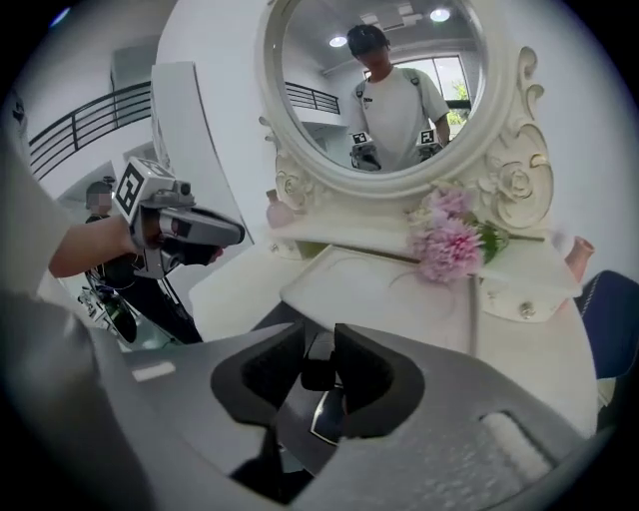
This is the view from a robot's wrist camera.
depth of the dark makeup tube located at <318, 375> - 0.089 m
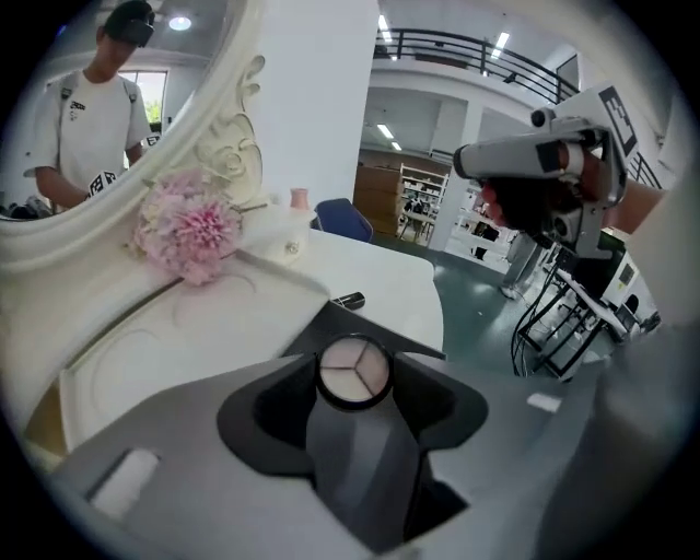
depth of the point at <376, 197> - 2.675 m
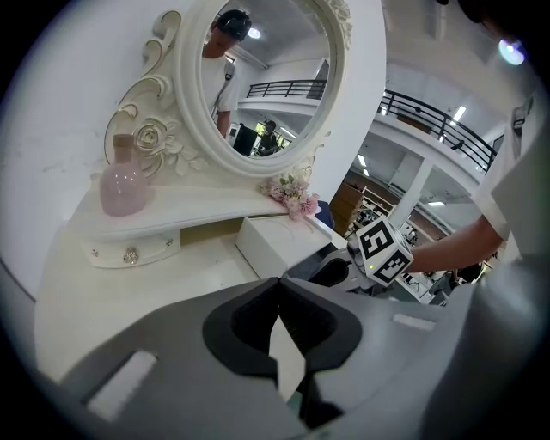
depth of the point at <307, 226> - 0.404 m
